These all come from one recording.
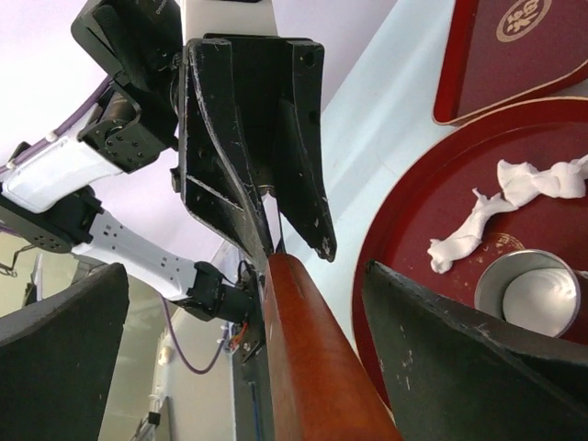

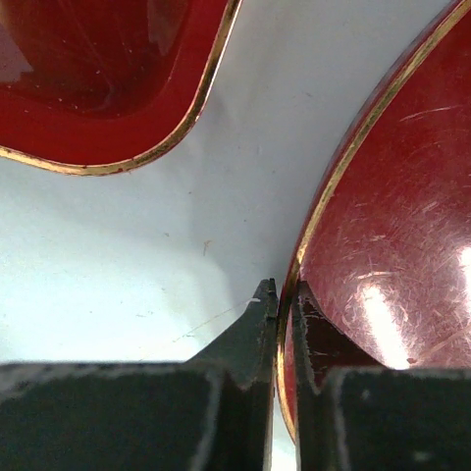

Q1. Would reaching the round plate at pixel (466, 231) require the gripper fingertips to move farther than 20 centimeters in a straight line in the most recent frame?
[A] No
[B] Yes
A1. A

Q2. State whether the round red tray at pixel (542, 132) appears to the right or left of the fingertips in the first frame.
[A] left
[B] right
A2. B

